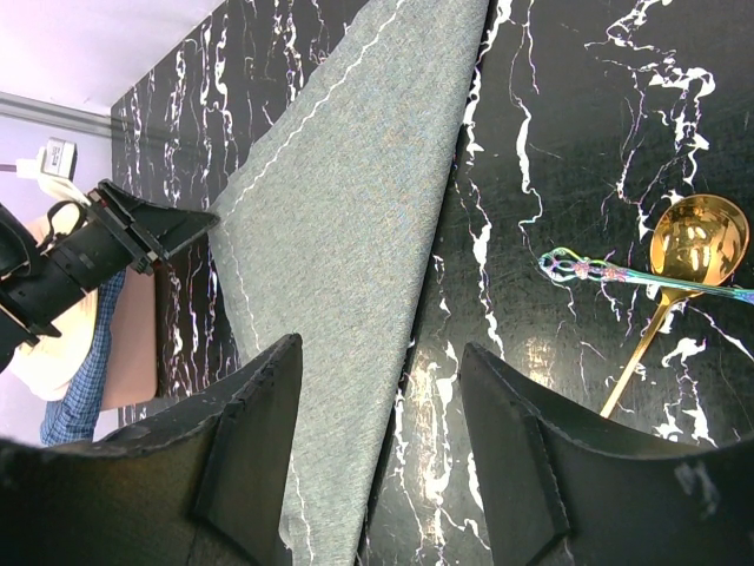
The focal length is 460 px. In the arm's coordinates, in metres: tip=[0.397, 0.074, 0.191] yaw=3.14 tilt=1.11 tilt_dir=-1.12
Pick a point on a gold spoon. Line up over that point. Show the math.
Gold spoon: pixel (700, 241)
Where the gripper would land: (573, 332)
Gap right in the picture ≈ 0.072 m
Gap up in the picture ≈ 0.045 m
Picture right, in the arm's axes = (cos(yaw), sin(yaw)) = (cos(3.14), sin(3.14)) = (-1.000, 0.002)
Picture up, in the arm's axes = (-sin(yaw), cos(yaw)) = (-0.002, -1.000)
Move = gap right × picture right + gap up × picture up = 0.072 × (-1.000, 0.002) + 0.045 × (-0.002, -1.000) = (-0.072, -0.045) m
Target = tip + move = (0.397, 0.074) + (-0.072, -0.045) = (0.325, 0.029) m
Distance to move = √((-0.072)² + (-0.045)²) = 0.085 m
Lined up to begin with (within 0.02 m)? 0.085 ≥ 0.02, so no
